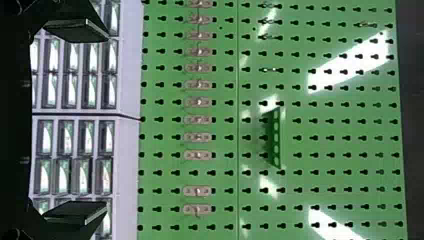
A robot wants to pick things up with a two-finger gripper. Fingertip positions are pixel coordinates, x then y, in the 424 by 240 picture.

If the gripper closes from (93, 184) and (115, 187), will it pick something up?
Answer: Yes

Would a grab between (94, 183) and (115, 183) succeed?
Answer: Yes

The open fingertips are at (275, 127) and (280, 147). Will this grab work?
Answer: No

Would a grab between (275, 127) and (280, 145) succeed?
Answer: No

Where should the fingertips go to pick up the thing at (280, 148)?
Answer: [[267, 136], [289, 131]]

